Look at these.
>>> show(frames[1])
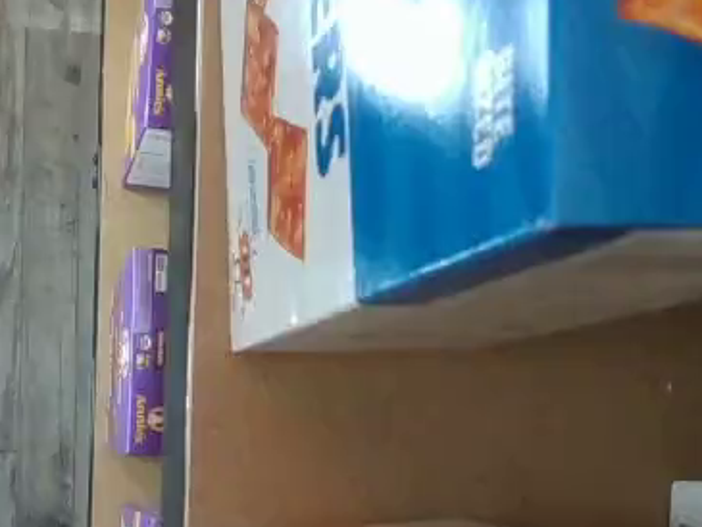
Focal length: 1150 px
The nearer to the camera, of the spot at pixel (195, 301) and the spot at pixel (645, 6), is the spot at pixel (645, 6).
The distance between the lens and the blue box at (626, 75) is twelve centimetres.
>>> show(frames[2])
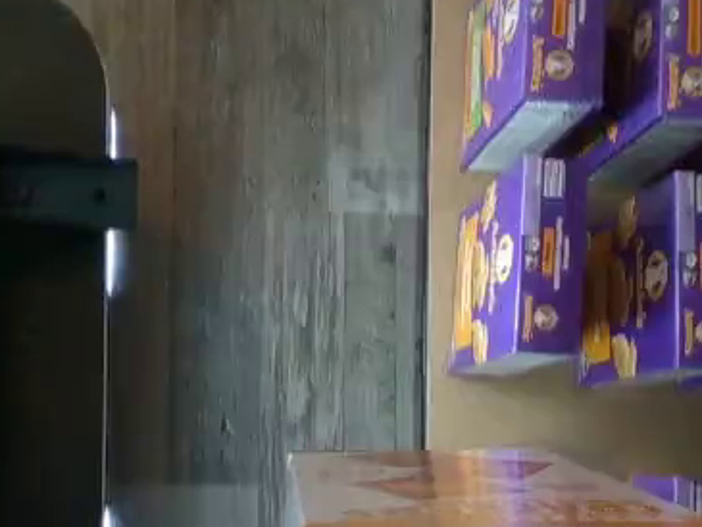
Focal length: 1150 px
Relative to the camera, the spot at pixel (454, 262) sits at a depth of one hundred centimetres.
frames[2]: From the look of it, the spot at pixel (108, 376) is seventy centimetres from the camera.
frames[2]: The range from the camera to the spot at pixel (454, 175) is one hundred two centimetres.
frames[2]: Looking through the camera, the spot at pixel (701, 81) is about eighty-four centimetres away.
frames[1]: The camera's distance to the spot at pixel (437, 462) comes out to thirty-three centimetres.
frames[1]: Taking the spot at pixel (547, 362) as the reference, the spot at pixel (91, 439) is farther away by sixty-six centimetres.
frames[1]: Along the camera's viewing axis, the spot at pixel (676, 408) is thirty-five centimetres out.
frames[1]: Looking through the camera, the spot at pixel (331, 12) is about twenty-one centimetres away.
